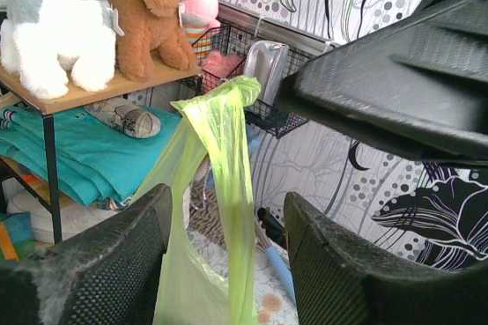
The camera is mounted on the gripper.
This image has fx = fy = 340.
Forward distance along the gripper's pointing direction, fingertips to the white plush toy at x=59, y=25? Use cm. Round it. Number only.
30
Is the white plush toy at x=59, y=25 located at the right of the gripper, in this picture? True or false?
False.
